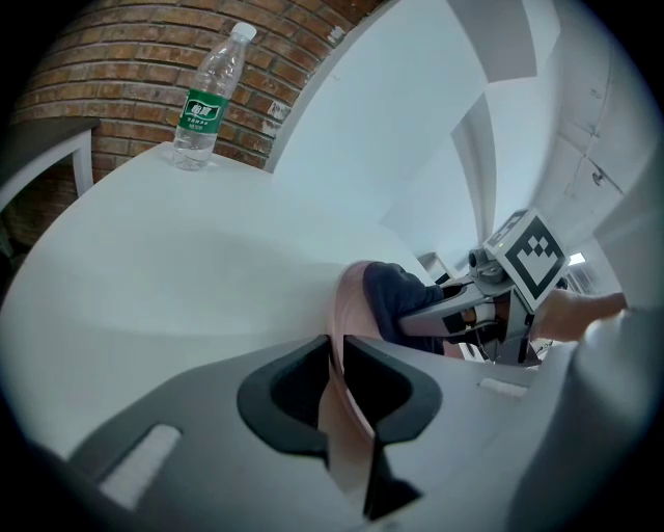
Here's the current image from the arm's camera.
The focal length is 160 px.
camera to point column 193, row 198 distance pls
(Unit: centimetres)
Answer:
Roughly 14.9 cm.
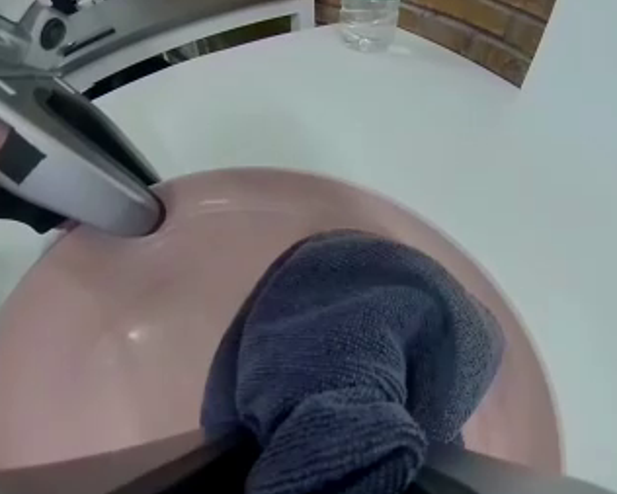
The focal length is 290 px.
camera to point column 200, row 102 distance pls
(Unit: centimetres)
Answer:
Roughly 27.1 cm.
